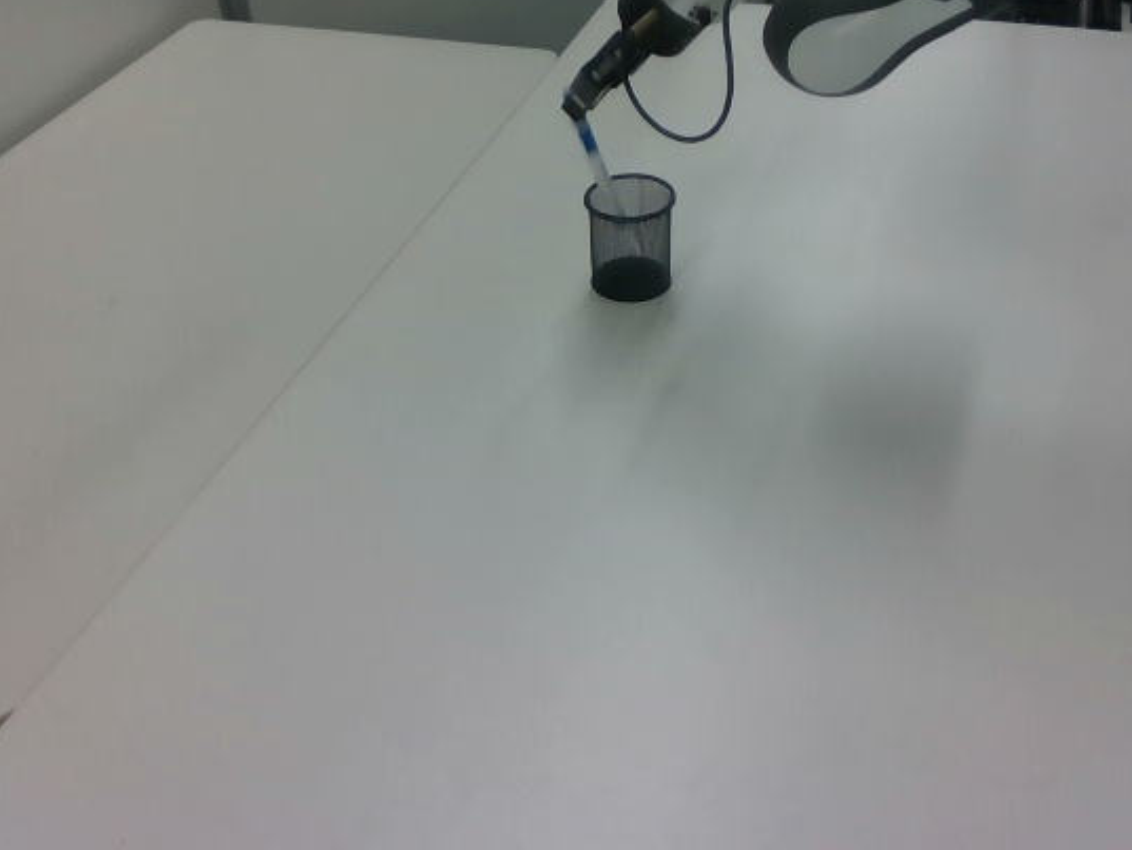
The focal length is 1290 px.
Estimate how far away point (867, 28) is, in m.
0.938
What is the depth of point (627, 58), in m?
1.120
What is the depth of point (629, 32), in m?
1.106
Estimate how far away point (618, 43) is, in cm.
111.7
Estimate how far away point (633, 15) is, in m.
1.096
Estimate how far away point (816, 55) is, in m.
0.956
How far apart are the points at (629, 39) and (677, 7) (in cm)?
6.3
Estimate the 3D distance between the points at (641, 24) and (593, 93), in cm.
7.9
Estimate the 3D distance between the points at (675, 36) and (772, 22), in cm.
13.6
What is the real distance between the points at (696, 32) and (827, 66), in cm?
17.1
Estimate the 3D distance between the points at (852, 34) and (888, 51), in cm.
3.2
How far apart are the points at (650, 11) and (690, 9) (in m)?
0.041
